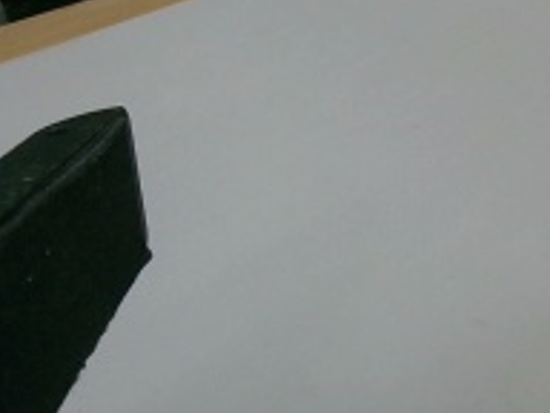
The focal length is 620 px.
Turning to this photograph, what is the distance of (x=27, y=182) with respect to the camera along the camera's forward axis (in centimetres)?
7.6

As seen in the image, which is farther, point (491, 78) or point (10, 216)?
point (491, 78)

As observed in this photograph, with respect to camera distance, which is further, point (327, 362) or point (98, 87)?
point (98, 87)

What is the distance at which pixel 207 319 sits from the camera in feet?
0.742

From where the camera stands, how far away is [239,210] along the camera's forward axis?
266 mm

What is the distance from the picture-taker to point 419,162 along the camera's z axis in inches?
10.79

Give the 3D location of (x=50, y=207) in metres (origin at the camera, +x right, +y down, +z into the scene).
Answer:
(-0.025, 0.000, 0.075)

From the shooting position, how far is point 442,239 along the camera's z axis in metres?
0.238

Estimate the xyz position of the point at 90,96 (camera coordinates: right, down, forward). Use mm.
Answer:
(-97, -60, 349)

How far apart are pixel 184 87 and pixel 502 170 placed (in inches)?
6.97

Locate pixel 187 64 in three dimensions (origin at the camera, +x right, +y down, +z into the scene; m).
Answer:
(-0.049, -0.081, 0.364)

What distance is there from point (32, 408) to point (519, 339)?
0.167 meters

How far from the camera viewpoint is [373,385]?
0.197 meters

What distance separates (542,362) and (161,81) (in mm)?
247

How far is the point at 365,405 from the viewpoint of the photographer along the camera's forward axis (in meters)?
0.192

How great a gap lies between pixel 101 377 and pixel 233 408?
0.046m

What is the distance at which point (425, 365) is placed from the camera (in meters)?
0.199

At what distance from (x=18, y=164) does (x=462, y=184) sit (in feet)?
0.691

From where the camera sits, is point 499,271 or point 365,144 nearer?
point 499,271

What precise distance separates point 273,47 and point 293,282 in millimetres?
183

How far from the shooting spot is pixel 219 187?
279 millimetres

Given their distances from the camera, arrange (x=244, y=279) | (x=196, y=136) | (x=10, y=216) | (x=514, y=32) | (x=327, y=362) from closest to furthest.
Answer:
(x=10, y=216)
(x=327, y=362)
(x=244, y=279)
(x=196, y=136)
(x=514, y=32)

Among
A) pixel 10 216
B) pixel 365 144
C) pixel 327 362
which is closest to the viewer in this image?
pixel 10 216
